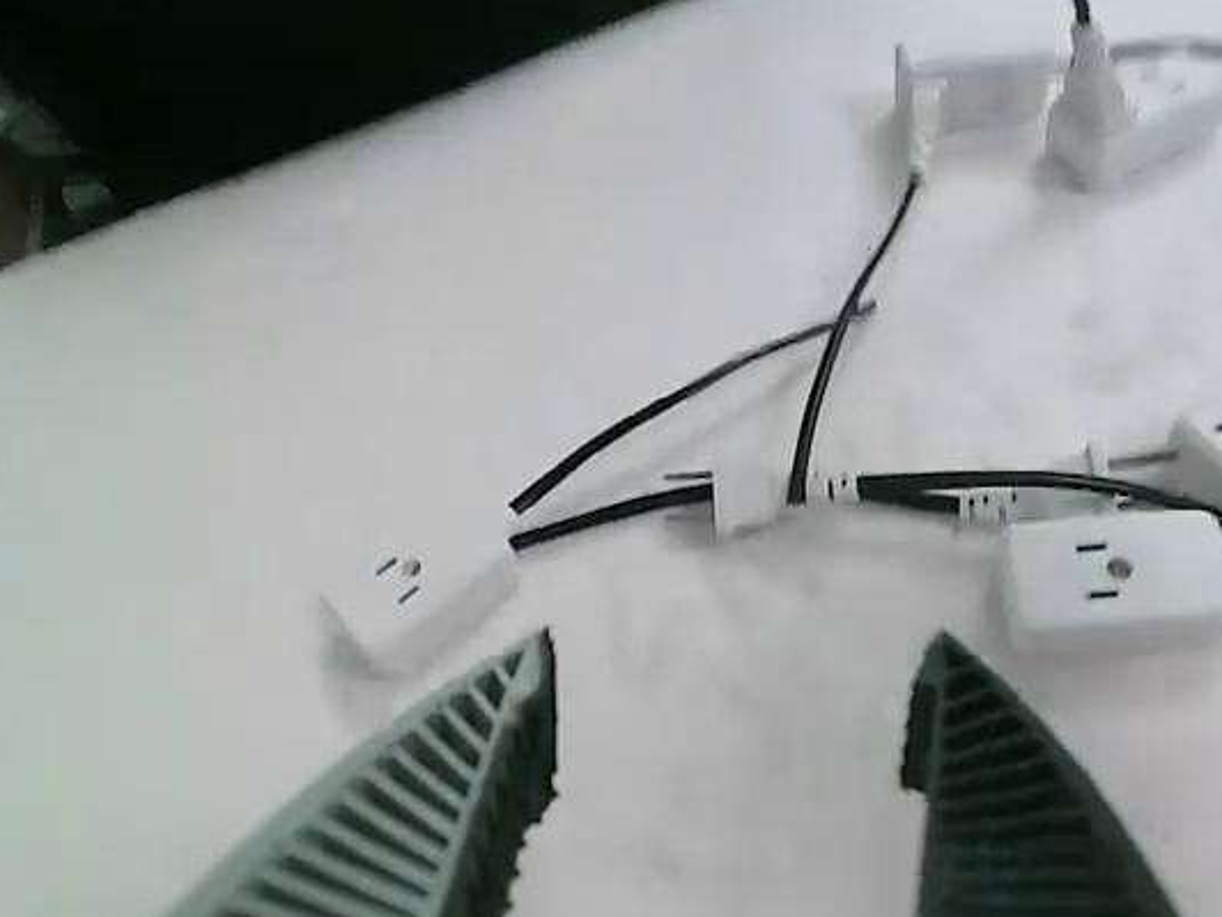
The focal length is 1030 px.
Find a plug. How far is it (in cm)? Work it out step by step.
Position in the image: (1106, 580)
Opposite edges: (1124, 514), (1139, 637)
Size in the image = √((1139 − 1124)² + (637 − 514)²) = 124 px
Real size ≈ 3.0 cm
Distance from the camera = focal length × real size / size in the image = 1030 × 3.0 / 124 = 24.9 cm
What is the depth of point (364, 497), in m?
0.330
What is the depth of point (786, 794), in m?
0.252
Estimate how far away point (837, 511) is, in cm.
28.9
